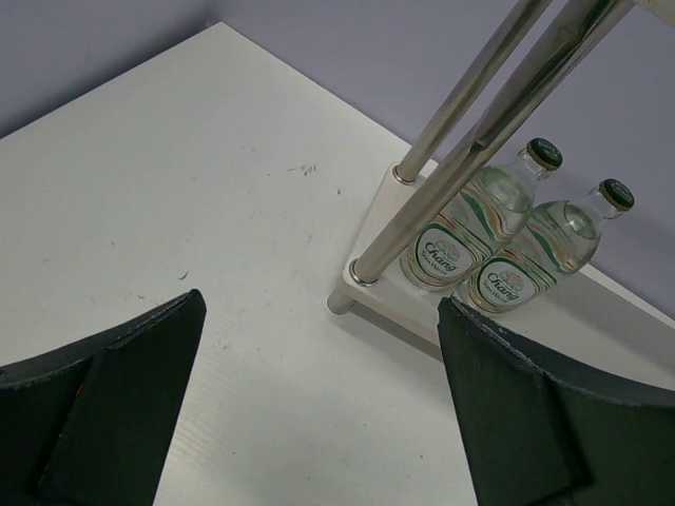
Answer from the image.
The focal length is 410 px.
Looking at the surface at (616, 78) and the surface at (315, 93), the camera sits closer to the surface at (616, 78).
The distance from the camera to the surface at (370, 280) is 14.8 inches.
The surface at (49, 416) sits 2.8 inches from the camera.
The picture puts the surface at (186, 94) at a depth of 20.1 inches.
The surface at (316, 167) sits 20.8 inches from the camera.
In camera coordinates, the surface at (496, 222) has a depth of 12.8 inches.
